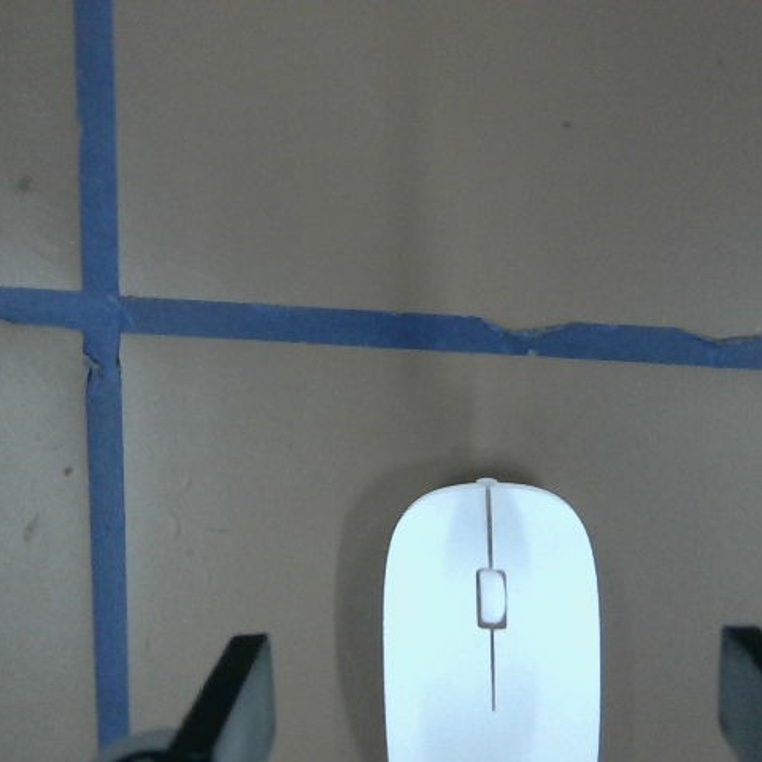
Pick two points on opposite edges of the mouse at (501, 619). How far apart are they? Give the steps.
Physical span ≈ 5.6 cm
Opposite edges: (383, 619), (600, 619)
Span in pixels = 600 − 383 = 217 px
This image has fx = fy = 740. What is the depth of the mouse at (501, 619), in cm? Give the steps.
Distance from the camera = focal length × physical span / span in pixels = 740 × 5.6 / 217 = 19.1 cm
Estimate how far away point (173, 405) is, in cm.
20.3
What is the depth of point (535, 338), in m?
0.20
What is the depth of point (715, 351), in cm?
19.8
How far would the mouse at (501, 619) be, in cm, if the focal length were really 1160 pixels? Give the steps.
Distance from the camera = focal length × physical span / span in pixels = 1160 × 5.6 / 217 = 29.9 cm
